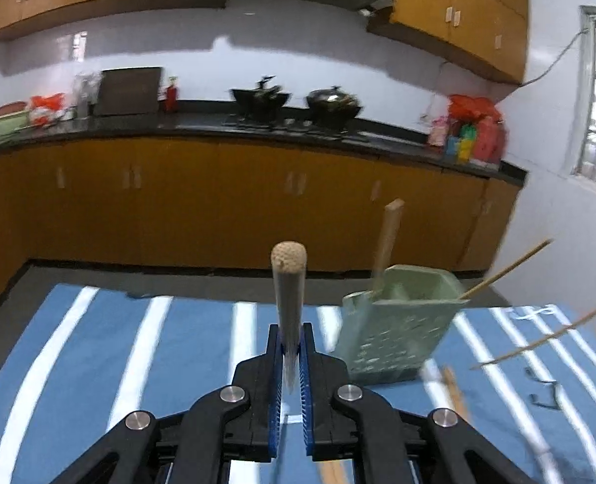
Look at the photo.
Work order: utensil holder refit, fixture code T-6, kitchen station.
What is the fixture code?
The fixture code is T-6.
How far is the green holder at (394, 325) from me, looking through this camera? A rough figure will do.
approx. 0.3m
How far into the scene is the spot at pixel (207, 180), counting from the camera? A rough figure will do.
approx. 1.3m
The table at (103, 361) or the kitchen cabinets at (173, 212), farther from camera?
the kitchen cabinets
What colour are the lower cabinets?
The lower cabinets are brown.
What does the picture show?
A black two-fingered gripper holds an upright bundle of sticks over a blue and white striped surface, with a green holder nearby and a kitchen counter behind.
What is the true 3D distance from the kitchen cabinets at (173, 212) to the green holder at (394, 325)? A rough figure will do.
approx. 1.3m
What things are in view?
Gripper, chopsticks, green holder, striped cloth, cabinets, counter, stove, pans, bottles
